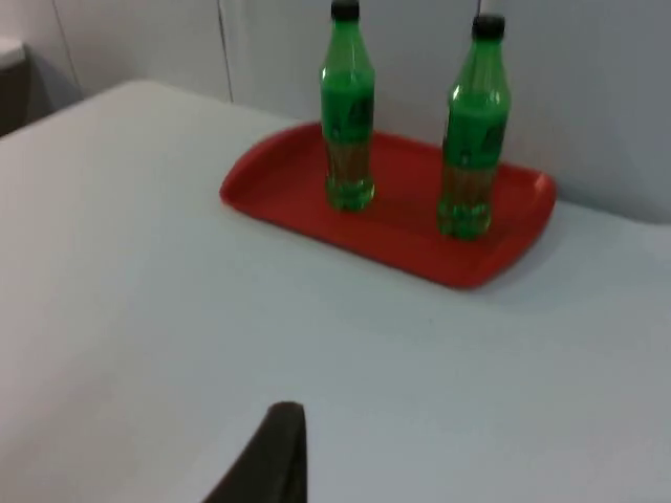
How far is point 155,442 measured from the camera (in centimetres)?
52.2

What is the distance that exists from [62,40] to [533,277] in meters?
0.99

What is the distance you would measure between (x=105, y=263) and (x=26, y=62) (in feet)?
2.64

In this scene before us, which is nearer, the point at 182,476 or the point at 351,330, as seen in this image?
the point at 182,476

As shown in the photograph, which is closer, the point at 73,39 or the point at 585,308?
the point at 585,308

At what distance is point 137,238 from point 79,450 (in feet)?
0.97

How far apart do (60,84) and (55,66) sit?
3.8cm

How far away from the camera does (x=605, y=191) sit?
0.77 metres

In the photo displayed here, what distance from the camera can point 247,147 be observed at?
36.27 inches

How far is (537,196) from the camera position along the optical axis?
76.9 cm

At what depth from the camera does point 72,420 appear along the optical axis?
54.3cm

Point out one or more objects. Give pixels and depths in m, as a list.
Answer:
- tray [282, 188]: 0.820 m

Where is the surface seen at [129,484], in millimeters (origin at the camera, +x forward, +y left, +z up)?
(492, 156, -164)

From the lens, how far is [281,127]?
966 millimetres

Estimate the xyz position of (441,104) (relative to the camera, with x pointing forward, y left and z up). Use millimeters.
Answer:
(826, -139, 214)

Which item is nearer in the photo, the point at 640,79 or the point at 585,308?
the point at 585,308

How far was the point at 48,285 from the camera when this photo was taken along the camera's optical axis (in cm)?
68.6

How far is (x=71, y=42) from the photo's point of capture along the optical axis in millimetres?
1179
